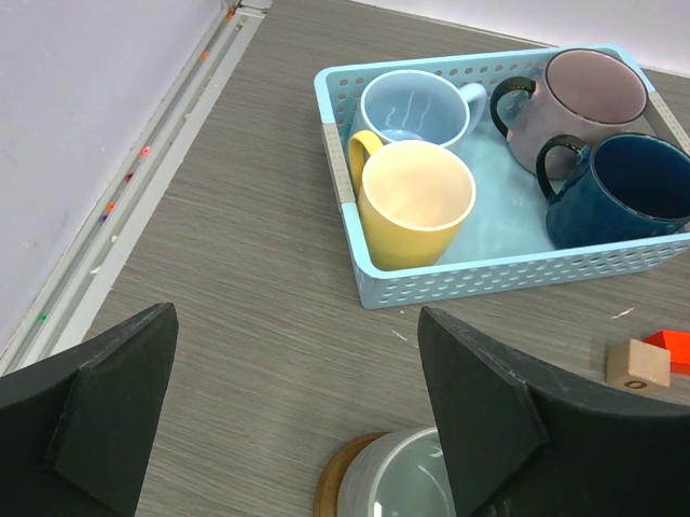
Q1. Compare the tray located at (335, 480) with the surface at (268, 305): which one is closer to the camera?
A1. the tray located at (335, 480)

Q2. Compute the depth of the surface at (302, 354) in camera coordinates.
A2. 37.4 centimeters

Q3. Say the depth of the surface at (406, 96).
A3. 43.0 centimeters

